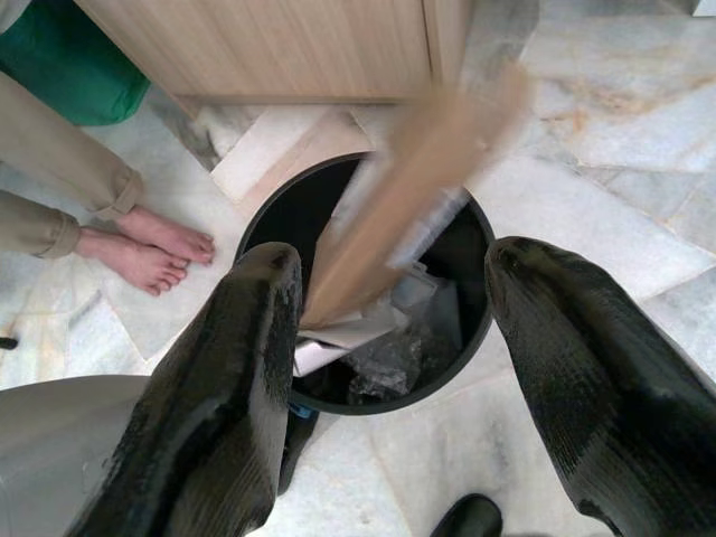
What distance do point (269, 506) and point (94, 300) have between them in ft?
3.094

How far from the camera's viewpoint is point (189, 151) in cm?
93.6

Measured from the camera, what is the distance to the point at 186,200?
900 millimetres

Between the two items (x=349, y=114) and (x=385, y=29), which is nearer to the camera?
(x=385, y=29)

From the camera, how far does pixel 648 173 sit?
68.1cm

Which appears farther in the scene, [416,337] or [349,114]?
[349,114]

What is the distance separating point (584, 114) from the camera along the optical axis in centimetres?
73.6

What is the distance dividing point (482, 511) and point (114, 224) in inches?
30.42

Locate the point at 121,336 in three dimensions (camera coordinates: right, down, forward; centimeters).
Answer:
(-43.5, 13.7, 83.5)

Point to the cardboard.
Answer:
(431,185)

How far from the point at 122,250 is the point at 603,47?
2.982 ft

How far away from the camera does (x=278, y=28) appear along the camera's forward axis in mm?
676

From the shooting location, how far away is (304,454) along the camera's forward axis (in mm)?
679

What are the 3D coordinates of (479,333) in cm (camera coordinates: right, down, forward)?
(11.0, 6.5, 40.7)

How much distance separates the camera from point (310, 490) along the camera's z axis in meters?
0.663

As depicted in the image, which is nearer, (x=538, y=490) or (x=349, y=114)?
(x=538, y=490)

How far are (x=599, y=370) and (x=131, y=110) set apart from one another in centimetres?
117.1

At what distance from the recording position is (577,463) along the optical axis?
6.9 cm
